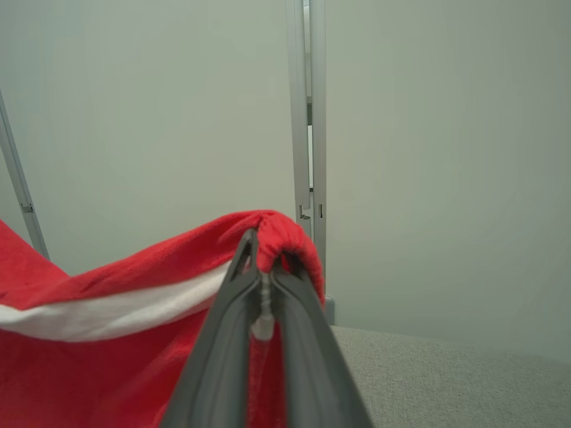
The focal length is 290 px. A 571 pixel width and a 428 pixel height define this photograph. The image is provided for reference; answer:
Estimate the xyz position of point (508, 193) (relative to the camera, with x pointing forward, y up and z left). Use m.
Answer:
(0.596, 0.039, -0.428)

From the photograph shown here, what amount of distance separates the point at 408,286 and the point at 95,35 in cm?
95.2

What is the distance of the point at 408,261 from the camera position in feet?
2.259

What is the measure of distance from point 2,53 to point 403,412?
1198 mm

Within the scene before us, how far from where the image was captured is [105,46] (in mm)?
650

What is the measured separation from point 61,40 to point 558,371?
1.165m

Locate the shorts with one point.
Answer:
(84,309)

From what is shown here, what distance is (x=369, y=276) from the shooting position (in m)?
0.722

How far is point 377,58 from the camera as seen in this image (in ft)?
1.873

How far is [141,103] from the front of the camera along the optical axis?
68.5 centimetres

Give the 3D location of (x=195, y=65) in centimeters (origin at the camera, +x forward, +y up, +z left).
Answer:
(62.8, 33.1, 19.9)

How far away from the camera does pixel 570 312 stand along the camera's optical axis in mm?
638

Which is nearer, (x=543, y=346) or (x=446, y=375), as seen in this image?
(x=446, y=375)

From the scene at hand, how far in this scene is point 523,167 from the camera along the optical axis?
57.5 cm

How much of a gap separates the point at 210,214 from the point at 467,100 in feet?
1.956

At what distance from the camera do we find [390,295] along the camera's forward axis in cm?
72.5

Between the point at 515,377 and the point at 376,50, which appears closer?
the point at 515,377
